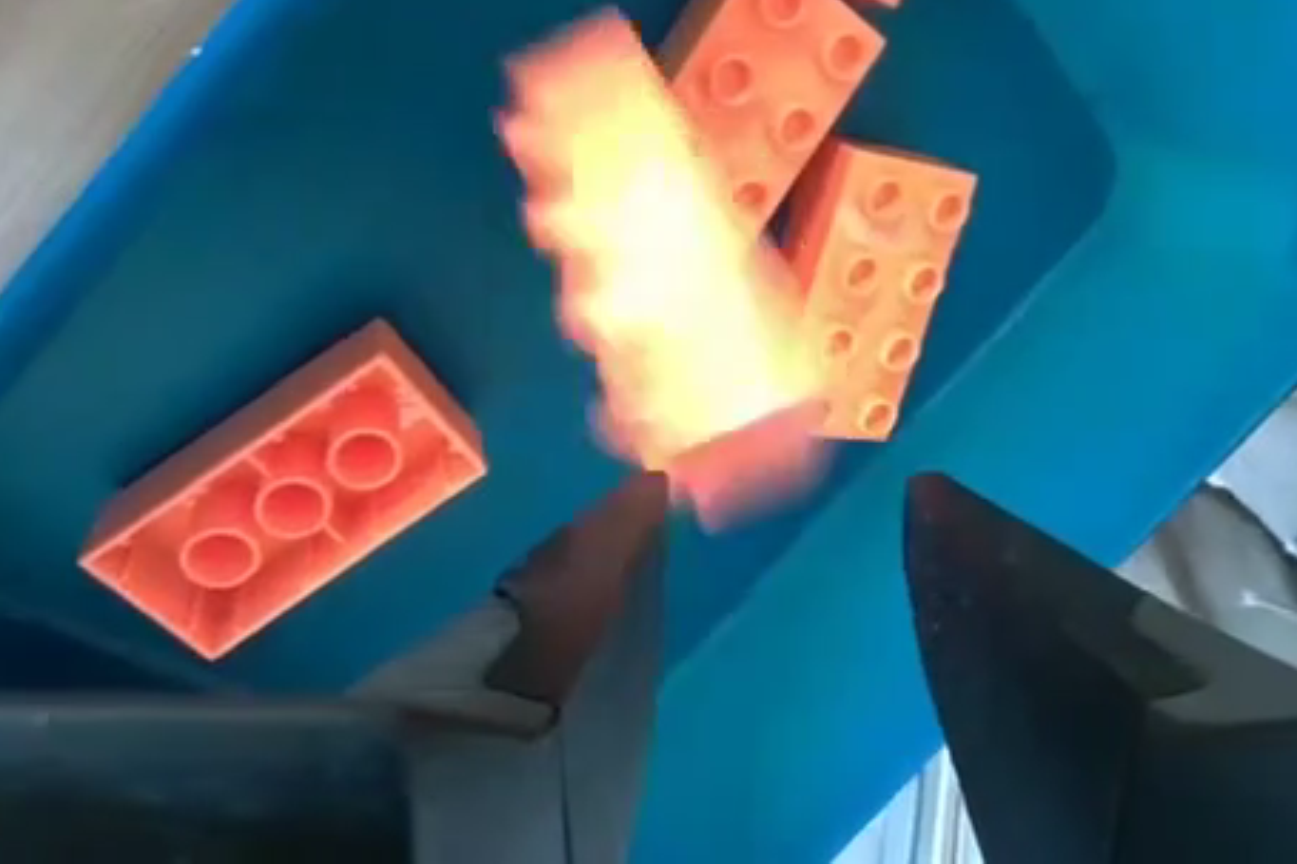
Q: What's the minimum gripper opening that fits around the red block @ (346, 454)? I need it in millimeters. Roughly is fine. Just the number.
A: 36
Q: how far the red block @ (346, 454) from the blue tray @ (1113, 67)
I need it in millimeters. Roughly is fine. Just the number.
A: 184
